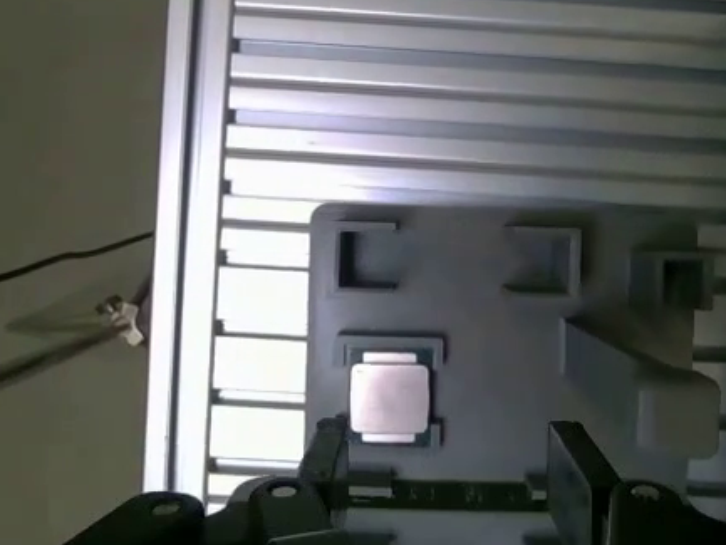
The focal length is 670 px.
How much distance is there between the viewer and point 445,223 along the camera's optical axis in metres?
0.366

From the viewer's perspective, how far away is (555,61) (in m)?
0.363

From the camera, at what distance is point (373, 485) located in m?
0.358

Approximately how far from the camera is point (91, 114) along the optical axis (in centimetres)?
124.8

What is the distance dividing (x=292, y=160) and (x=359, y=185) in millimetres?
40

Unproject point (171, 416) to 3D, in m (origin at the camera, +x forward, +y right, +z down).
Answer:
(0.388, -0.108, 0.082)

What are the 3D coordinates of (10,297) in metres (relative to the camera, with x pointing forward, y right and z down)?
(1.278, -0.660, 0.046)

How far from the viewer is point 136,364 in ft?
4.177

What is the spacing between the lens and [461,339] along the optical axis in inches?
14.59

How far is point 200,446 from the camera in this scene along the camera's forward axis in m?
0.388

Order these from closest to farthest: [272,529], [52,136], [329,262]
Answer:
[272,529], [329,262], [52,136]

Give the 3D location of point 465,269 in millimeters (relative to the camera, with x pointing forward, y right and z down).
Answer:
(368, 57, -2)

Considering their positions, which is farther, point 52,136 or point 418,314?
point 52,136

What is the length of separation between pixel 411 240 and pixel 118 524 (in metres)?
0.276

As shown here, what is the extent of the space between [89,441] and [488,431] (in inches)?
43.89

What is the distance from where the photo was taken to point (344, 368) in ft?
1.218

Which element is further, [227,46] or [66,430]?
[66,430]

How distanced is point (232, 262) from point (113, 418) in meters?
1.026

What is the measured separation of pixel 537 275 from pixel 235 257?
170mm

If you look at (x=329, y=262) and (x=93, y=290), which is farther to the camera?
(x=93, y=290)

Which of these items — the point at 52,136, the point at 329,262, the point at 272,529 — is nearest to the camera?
the point at 272,529

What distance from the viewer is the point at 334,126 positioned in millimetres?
372

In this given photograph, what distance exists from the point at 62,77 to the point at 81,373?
555 millimetres
